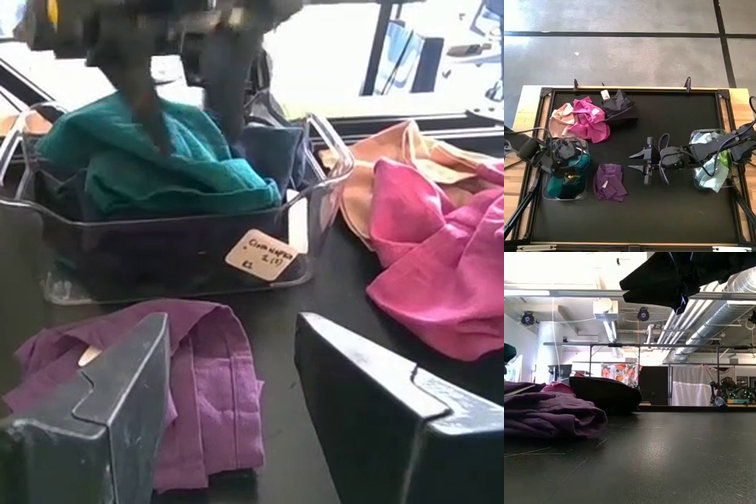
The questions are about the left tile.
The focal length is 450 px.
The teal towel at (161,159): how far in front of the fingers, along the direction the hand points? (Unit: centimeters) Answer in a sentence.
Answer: Along where the gripper points, the separation between its tips and the teal towel at (161,159) is 20.4 centimeters.
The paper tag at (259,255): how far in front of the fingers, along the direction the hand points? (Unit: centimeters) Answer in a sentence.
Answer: Along where the gripper points, the separation between its tips and the paper tag at (259,255) is 21.4 centimeters.
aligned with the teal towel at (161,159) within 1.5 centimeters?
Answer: No.
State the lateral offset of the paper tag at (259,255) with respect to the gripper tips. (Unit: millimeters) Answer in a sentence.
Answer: Compared with the fingertips, the paper tag at (259,255) sits off to the side by 35 millimeters to the right.
